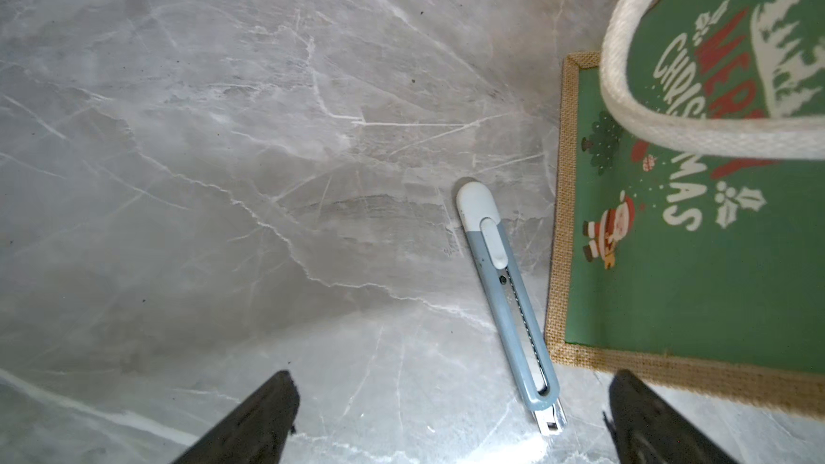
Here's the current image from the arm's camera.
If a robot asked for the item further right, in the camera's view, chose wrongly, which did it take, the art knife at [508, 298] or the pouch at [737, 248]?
the art knife
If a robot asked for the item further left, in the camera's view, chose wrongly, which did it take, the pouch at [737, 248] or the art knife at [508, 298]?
the pouch
